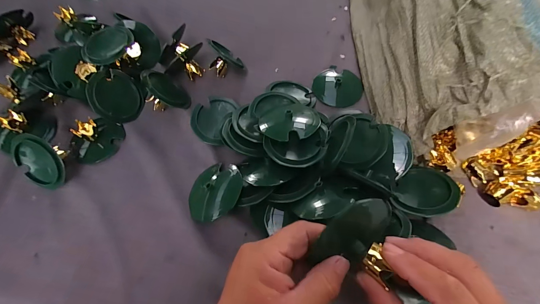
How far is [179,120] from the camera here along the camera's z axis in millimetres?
392

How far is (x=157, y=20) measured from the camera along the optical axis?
0.509m

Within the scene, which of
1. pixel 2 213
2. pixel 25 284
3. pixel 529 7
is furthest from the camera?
pixel 2 213

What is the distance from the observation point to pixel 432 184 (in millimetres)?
310

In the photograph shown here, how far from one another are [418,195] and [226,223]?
230 mm

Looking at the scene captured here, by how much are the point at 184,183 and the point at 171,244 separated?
0.076m

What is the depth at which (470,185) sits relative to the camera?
333 mm

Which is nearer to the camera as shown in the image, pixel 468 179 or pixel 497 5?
pixel 497 5

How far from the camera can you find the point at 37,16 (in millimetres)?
500

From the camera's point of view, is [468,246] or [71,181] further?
[71,181]

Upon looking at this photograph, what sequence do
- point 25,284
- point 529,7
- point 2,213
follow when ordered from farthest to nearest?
point 2,213 > point 25,284 > point 529,7

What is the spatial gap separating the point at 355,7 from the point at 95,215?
53.6 centimetres

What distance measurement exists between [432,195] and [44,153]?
0.472 metres

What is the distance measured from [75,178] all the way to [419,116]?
45.8 centimetres

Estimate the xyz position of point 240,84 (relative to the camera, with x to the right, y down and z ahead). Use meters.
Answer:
(-0.048, -0.110, 0.432)

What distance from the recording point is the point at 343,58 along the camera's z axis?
0.450 m

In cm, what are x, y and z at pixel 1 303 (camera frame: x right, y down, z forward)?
(-31.2, 17.6, 30.8)

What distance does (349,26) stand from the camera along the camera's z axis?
48.5 cm

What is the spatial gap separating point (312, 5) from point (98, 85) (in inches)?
16.29

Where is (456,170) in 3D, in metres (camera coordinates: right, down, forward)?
(0.239, 0.023, 0.341)

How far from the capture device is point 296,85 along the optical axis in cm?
40.7

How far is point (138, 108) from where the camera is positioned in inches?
16.24

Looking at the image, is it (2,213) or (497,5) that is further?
(2,213)
